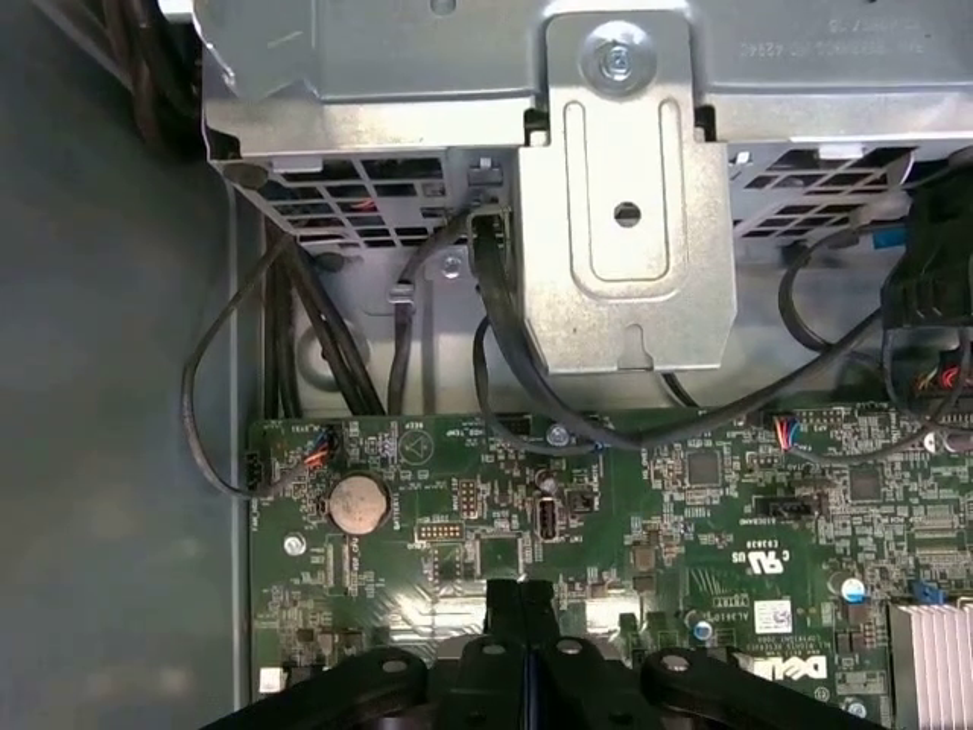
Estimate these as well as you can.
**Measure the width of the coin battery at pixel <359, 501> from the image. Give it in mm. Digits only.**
20

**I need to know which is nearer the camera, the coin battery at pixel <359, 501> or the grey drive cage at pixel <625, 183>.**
grey drive cage

